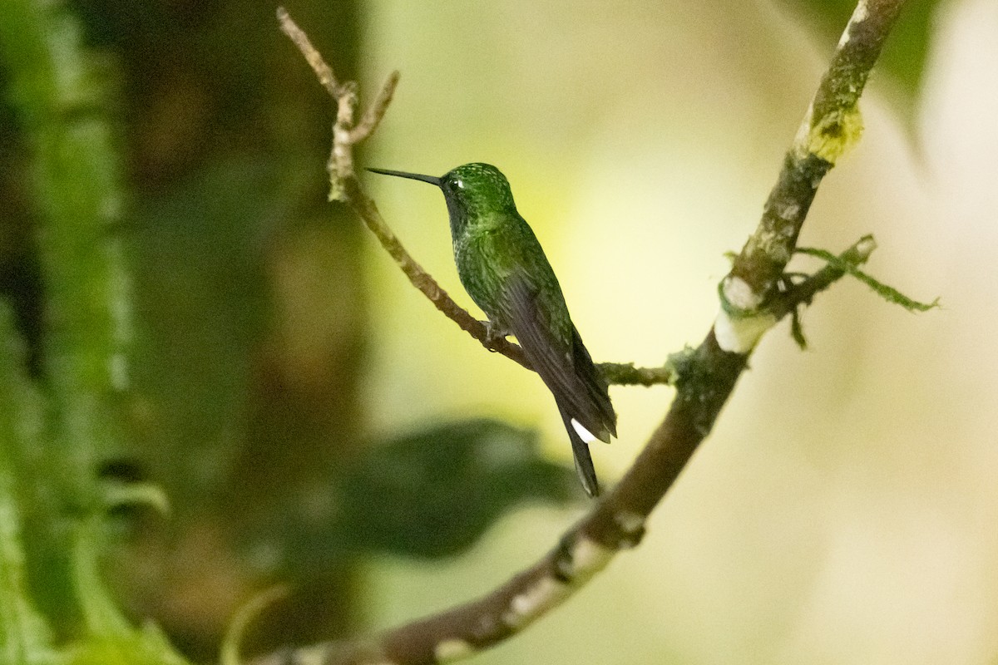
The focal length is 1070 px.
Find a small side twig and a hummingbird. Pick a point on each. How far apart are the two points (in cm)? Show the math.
Small side twig: at (379, 225), depth ≈ 24.6 cm
Hummingbird: at (523, 300), depth ≈ 26.4 cm
Offset in the image plane ≈ 3.7 cm
Depth offset = 26.4 - 24.6 = 1.8 cm
Straight-line distance = √(offset in the image plane² + depth offset²) = √(3.7² + 1.8²) = 4.1 cm
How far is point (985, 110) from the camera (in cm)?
38.5
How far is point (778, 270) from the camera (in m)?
0.273
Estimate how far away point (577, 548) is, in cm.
36.0
